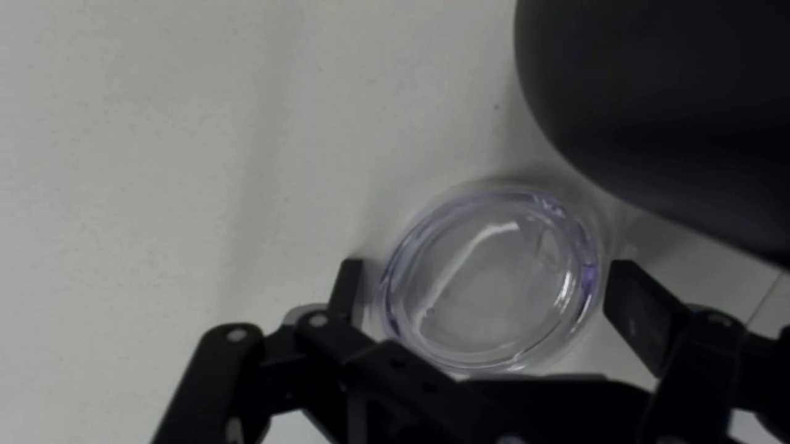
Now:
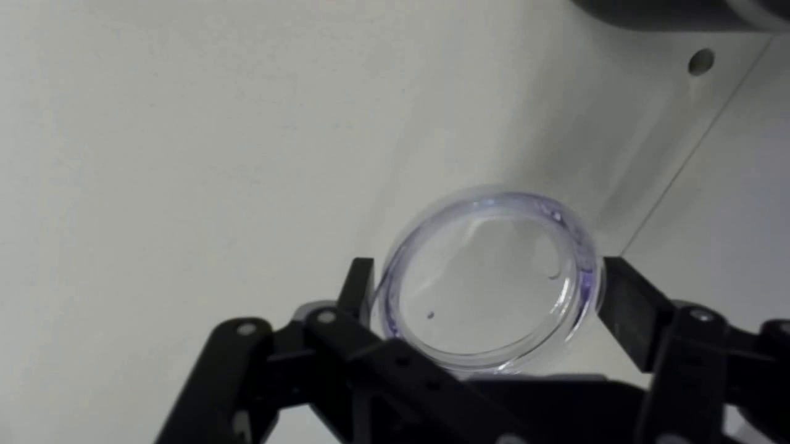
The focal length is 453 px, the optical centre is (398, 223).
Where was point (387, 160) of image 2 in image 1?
hidden
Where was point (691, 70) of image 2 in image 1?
hidden
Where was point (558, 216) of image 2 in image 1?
moved
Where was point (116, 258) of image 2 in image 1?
out of view
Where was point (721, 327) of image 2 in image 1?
on the gripper
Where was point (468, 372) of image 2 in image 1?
moved
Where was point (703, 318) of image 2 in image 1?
on the gripper
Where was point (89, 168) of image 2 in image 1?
out of view
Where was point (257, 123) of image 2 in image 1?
[144, 343]
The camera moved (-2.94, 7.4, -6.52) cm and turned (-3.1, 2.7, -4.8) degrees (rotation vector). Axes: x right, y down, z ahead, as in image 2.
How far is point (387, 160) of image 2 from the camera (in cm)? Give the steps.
In image 1: hidden, so can't triangulate
Estimated depth ≈ 23.8 cm
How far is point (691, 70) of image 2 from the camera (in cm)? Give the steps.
In image 1: hidden, so can't triangulate
Estimated depth ≈ 23.9 cm
